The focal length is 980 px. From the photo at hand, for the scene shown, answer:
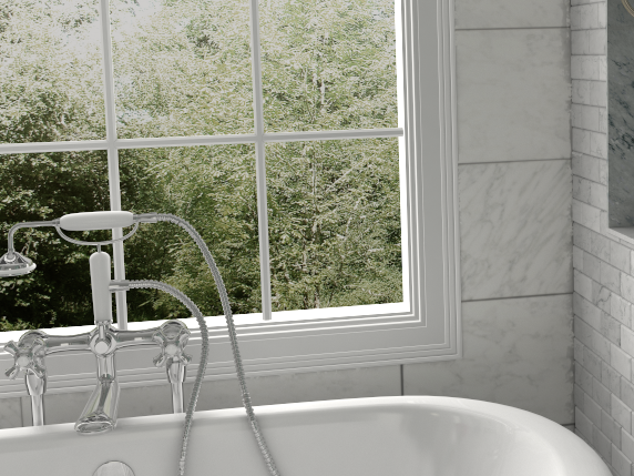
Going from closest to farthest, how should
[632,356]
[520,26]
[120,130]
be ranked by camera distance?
[632,356] → [520,26] → [120,130]

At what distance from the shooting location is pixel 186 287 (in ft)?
25.8

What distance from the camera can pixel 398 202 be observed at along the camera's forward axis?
25.9 feet

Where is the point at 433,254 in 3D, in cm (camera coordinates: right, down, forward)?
(32, 5, 271)

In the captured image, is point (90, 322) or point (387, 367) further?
point (90, 322)

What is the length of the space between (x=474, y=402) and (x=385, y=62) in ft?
18.1

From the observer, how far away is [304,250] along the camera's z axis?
789 centimetres

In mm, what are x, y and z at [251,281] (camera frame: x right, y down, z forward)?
(-512, 335, 7898)

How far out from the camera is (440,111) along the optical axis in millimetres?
2637

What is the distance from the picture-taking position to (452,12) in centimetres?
259

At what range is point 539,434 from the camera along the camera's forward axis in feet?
7.31

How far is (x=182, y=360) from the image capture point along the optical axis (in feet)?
7.94

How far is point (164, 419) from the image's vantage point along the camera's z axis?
2.46 meters

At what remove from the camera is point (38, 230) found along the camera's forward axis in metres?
7.68

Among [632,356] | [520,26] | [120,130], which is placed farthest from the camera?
[120,130]

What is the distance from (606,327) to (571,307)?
256 millimetres

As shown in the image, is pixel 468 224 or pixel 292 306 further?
pixel 292 306

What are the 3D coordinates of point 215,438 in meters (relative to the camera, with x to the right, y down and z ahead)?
(-0.24, 0.48, 2.45)

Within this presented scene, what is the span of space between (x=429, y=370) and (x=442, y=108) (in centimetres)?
73

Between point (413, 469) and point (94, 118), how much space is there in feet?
18.6

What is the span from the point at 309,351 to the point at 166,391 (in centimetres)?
39

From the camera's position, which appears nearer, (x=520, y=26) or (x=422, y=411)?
(x=422, y=411)

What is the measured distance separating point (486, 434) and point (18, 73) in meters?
5.98
